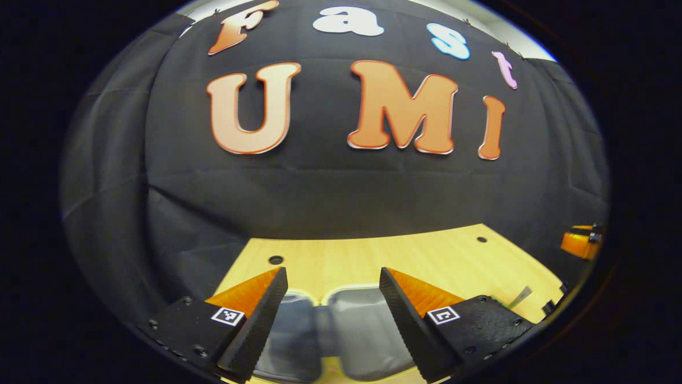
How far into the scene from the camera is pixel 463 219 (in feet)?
2.298

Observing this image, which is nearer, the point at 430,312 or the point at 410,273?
the point at 430,312

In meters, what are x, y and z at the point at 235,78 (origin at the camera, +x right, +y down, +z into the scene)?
(-0.321, -0.403, 0.398)

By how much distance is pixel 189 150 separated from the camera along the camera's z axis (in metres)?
0.459

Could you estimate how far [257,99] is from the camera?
0.443 metres

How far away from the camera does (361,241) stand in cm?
68.3

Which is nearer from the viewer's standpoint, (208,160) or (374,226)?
(208,160)

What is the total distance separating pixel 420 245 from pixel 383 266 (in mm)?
201

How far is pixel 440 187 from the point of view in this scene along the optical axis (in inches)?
24.48

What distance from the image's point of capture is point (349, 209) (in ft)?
2.085

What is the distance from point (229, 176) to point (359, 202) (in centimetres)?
45.5

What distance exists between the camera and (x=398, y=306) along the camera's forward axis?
99mm

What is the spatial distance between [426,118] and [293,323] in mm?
727

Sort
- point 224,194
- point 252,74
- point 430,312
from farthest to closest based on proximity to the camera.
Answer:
point 224,194 > point 252,74 > point 430,312

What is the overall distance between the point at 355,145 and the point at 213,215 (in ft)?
1.926

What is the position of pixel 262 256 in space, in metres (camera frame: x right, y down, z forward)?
(-0.270, 0.256, 0.563)

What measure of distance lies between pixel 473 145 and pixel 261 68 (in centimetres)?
80.4

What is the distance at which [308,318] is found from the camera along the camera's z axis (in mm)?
313

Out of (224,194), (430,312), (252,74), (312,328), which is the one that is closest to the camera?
(430,312)

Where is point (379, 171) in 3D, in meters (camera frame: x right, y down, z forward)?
(0.124, -0.073, 0.579)

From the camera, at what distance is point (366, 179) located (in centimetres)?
59.0

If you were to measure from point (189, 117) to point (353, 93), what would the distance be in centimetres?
55.3

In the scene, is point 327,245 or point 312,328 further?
point 327,245
